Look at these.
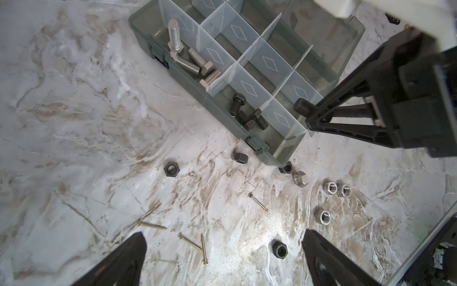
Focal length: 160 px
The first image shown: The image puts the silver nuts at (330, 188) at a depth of 307 millimeters.
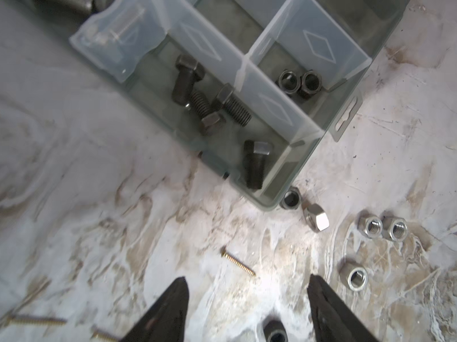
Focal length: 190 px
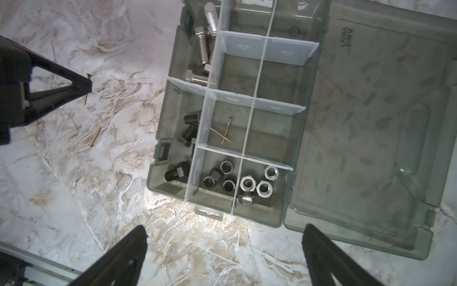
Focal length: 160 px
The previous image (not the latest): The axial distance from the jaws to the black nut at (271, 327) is 46 millimeters.
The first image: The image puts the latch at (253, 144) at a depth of 246 millimeters.
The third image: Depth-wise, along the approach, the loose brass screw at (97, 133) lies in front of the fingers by 214 millimeters.
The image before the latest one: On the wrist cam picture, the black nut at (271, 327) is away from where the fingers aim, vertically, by 118 millimeters down.
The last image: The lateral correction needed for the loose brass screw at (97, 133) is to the left.
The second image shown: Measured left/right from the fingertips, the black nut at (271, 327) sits 22 millimeters right.
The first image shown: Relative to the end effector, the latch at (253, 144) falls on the right.
